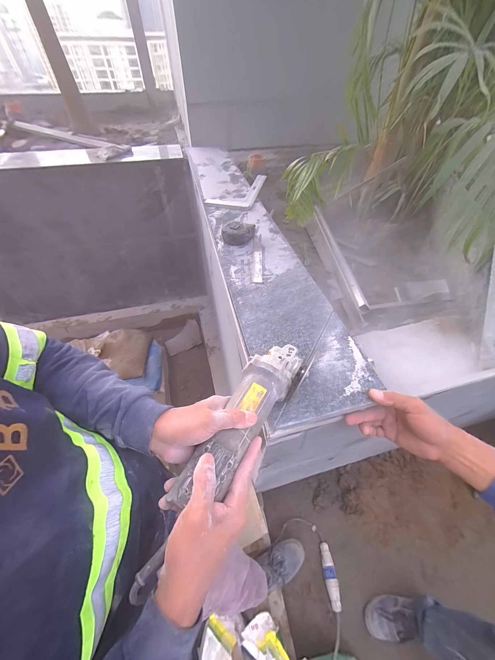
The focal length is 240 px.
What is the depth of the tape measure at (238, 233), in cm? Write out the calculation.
Endpoints: (220, 233), (255, 233)
True size ≈ 9.7 cm
Size in pixels = 255 - 220 = 35 px
Depth = focal length × true size / size in pixels = 240 × 9.7 / 35 = 66.5 cm
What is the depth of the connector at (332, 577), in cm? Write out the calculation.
Endpoints: (322, 541), (338, 614)
True size ≈ 30.9 cm
Size in pixels = √((338 - 322)² + (614 - 541)²) = 75 px
Depth = focal length × true size / size in pixels = 240 × 30.9 / 75 = 98.9 cm
